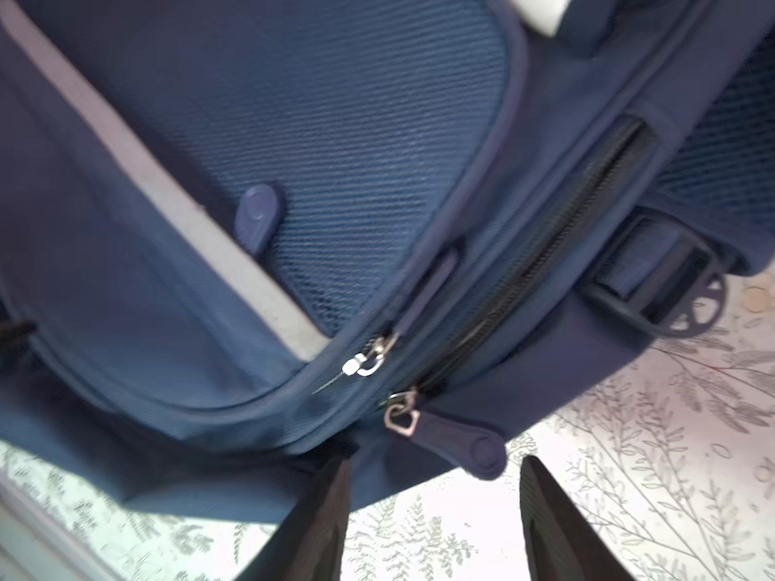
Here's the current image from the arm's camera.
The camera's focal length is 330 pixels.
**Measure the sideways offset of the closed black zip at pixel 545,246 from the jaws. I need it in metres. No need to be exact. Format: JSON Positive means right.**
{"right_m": 0.03}

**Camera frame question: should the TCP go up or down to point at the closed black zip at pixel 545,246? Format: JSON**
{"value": "up"}

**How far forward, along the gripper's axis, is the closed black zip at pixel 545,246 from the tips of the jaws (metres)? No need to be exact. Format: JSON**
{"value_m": 0.02}

